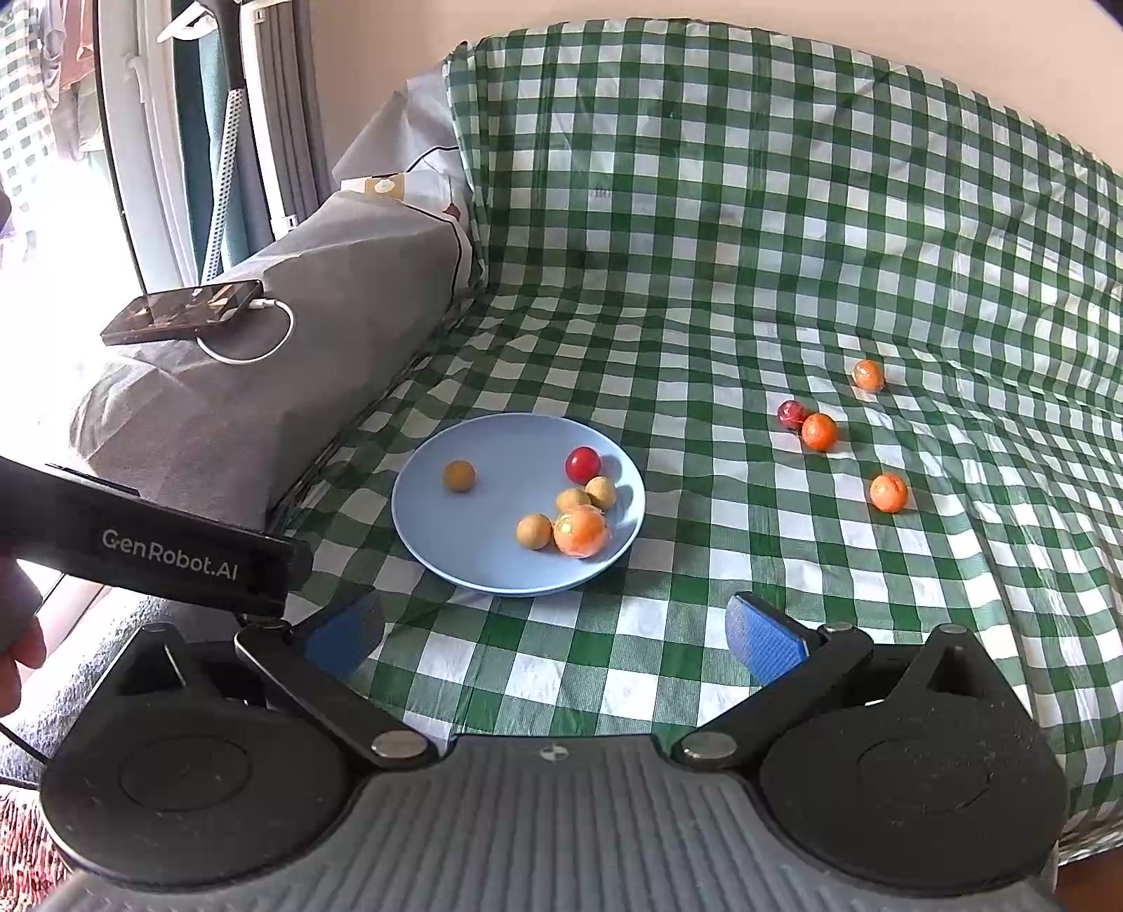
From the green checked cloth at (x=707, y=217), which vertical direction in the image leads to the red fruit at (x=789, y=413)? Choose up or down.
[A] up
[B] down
B
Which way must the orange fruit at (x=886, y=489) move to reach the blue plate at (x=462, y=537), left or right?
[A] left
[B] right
A
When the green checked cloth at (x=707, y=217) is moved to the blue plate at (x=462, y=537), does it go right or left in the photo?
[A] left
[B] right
A
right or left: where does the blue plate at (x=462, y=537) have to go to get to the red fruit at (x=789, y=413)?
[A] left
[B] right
B
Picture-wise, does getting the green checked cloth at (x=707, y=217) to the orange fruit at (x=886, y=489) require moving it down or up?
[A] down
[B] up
A
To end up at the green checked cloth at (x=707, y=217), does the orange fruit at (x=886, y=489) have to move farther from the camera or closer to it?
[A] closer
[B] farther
B
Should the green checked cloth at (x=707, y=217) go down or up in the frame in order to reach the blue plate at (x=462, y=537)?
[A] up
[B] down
B
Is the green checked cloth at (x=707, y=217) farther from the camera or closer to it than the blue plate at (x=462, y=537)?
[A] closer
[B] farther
B
